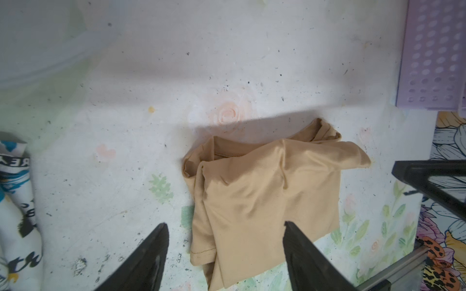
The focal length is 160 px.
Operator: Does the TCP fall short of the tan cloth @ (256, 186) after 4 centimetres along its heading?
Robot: Yes.
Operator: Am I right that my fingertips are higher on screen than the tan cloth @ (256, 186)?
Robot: No.
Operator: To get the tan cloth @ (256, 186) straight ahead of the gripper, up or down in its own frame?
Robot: Down.
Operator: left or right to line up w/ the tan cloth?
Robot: Right.
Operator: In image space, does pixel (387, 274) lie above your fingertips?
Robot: No.
